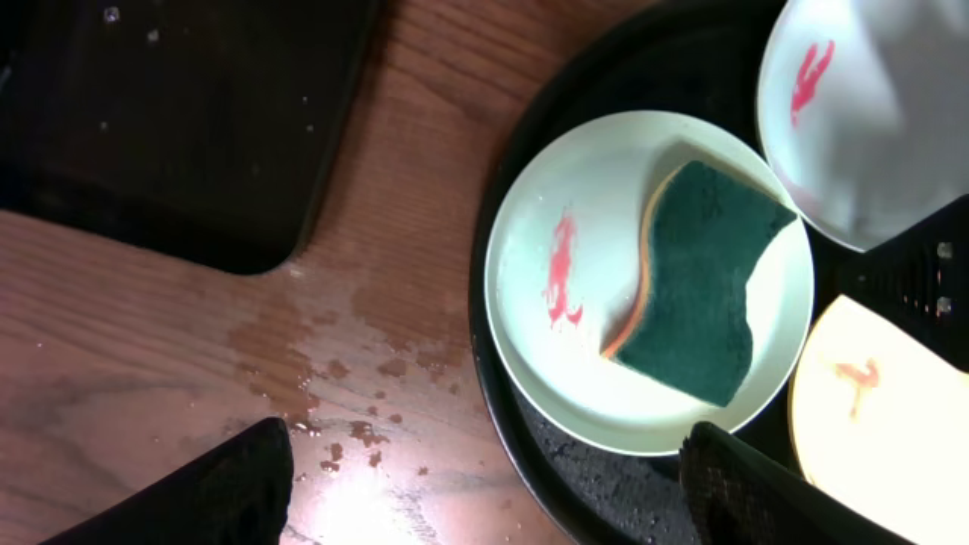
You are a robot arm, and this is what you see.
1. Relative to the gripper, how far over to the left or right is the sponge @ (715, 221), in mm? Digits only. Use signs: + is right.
118
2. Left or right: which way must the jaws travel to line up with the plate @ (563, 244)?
right
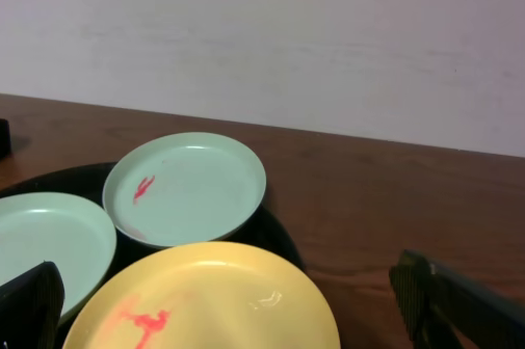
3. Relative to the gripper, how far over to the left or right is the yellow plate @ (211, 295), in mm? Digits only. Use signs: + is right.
-6
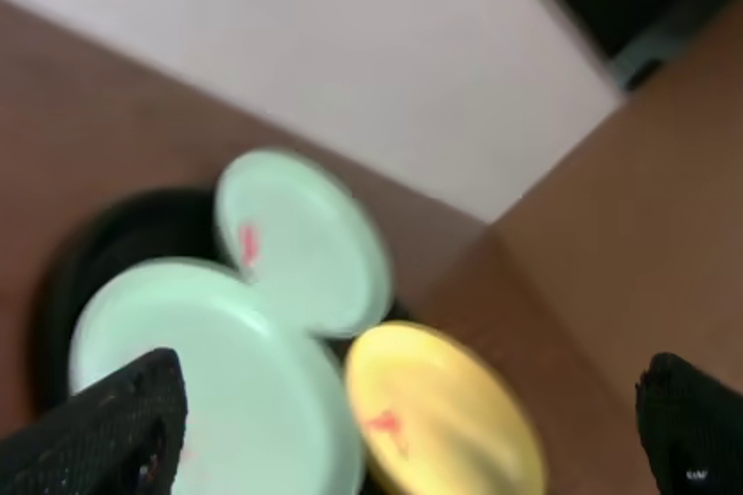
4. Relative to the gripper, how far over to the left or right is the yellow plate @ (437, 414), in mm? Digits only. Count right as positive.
20
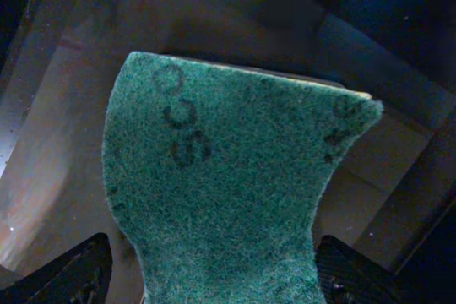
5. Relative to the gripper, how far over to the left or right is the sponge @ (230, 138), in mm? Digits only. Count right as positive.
5
